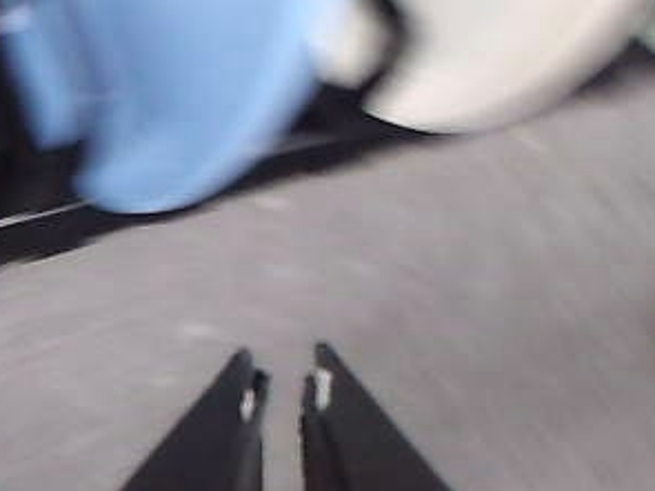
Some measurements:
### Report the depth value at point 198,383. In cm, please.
~37.2 cm

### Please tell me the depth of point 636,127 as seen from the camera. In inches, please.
~19.2 in

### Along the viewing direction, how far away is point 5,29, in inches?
~15.8 in

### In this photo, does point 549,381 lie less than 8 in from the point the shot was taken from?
nope

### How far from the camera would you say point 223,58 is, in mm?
~344 mm

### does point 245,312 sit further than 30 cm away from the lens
yep

